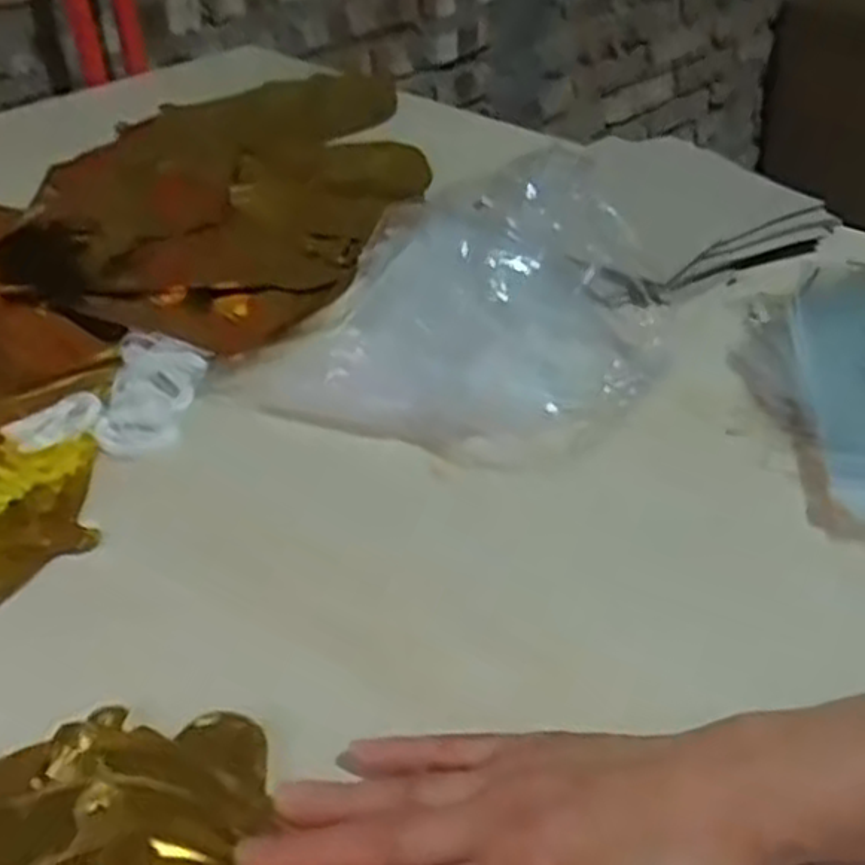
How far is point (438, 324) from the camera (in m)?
0.561
